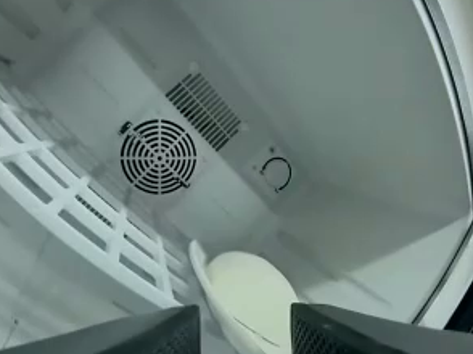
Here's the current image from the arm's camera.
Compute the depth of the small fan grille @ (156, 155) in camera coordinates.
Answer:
about 24.1 cm
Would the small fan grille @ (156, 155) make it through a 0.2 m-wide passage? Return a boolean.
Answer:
true
